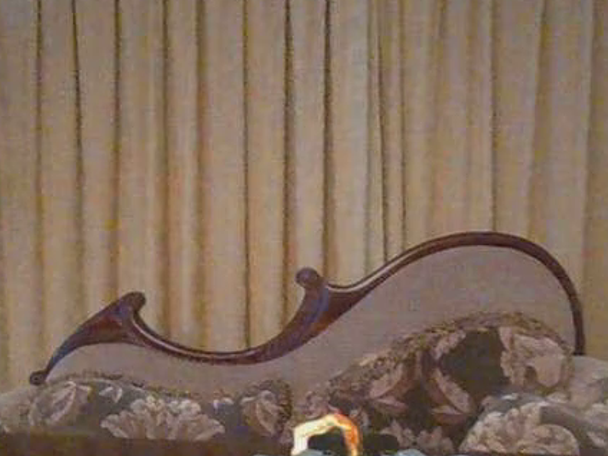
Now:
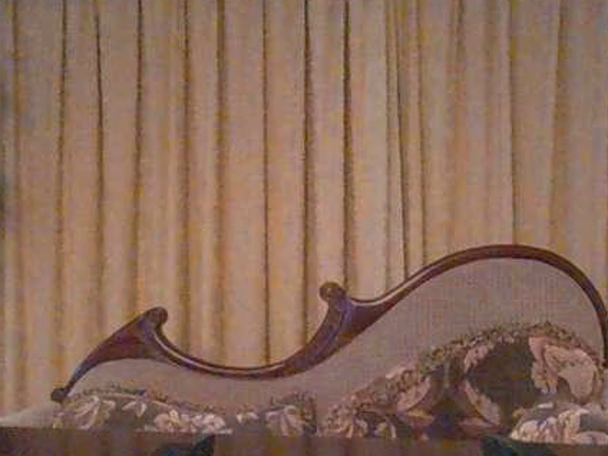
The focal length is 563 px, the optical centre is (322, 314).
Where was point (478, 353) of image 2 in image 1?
[449, 342]
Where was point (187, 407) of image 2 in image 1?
[163, 393]
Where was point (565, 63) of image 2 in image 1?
[548, 48]
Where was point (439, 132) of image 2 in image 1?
[420, 116]
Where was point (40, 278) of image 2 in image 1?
[19, 260]
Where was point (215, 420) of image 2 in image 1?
[191, 406]
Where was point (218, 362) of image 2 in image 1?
[196, 346]
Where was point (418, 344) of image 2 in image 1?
[392, 332]
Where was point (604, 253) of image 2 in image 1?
[581, 239]
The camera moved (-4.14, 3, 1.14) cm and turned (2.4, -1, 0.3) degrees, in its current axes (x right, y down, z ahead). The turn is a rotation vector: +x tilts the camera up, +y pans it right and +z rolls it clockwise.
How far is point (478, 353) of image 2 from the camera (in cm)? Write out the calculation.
Match in image 1: (449, 342)
Lens distortion: small
Without the rotation = (449, 342) rotated by (-2.4, 1, -0.3) degrees = (460, 365)
Shift in x = 460 - 478 = -18 px
Pixels from centre = 460 - 322 = 138 px
Depth = (focal length * move right - pixels from centre * move ahead) / shift = (563 * (-4.14) - 138 * 1.14) / (-18) = (-2330.82 - 157.32) / (-18) = -2488.14 / (-18) = 138.2 cm
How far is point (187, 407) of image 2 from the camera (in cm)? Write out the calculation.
Match in image 1: (163, 393)
Lens distortion: small
Without the rotation = (163, 393) rotated by (-2.4, 1, -0.3) degrees = (173, 418)
Shift in x = 173 - 187 = -14 px
Pixels from centre = 173 - 322 = -149 px
Depth = (focal length * move right - pixels from centre * move ahead) / shift = (563 * (-4.14) - (-149) * 1.14) / (-14) = (-2330.82 - (-169.86)) / (-14) = -2160.96 / (-14) = 154.4 cm
